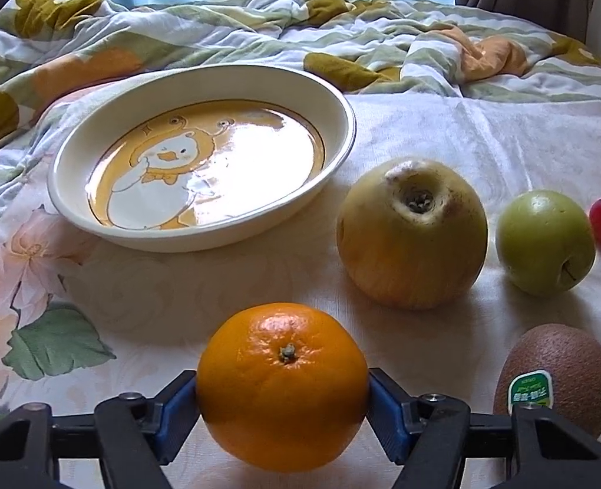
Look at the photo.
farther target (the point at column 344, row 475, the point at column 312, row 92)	point at column 312, row 92
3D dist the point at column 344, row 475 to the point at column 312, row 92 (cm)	24.4
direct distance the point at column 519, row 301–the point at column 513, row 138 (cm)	15.5
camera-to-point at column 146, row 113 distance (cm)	31.8
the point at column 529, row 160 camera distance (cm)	28.2
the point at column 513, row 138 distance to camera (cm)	30.0
